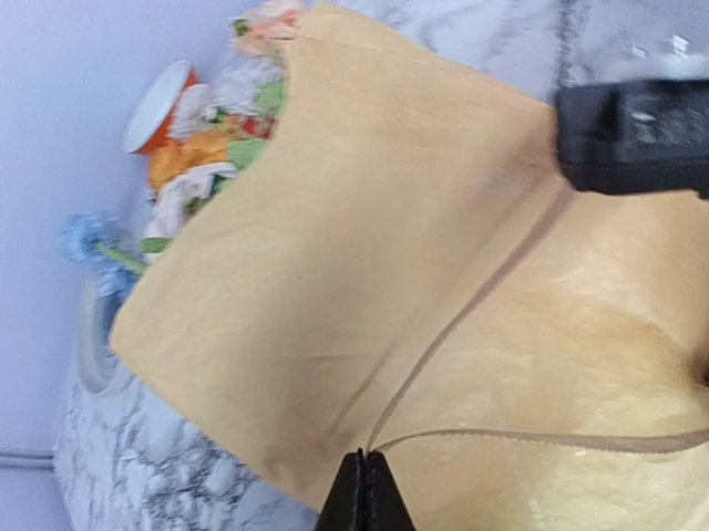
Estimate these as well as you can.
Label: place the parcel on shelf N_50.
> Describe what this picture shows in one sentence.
A large tan sheet lies on a marble-patterned surface with colorful flowers behind it, a black object at the right and dark gripper tips at the bottom.
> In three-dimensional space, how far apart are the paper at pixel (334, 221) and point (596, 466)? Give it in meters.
approx. 0.158 metres
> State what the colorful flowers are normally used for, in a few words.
Decoration
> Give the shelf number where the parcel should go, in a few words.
Shelf N_50
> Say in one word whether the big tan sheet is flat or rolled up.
Flat
